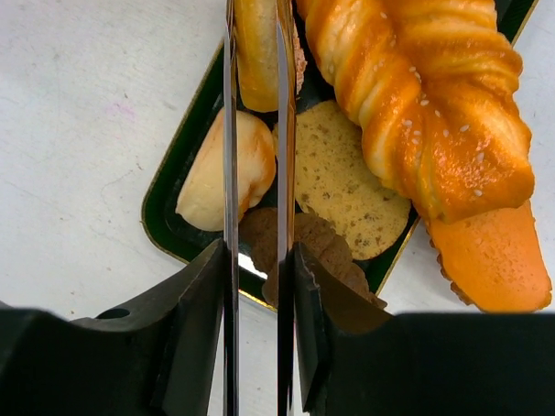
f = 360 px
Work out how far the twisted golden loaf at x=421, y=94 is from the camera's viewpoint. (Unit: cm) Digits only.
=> 20.1
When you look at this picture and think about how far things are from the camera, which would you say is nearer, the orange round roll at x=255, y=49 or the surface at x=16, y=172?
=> orange round roll at x=255, y=49
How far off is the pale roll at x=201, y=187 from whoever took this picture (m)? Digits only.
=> 0.204
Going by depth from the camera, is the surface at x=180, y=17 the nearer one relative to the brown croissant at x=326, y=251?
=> no
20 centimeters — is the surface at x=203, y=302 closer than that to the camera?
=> yes
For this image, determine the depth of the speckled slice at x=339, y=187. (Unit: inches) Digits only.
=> 9.8
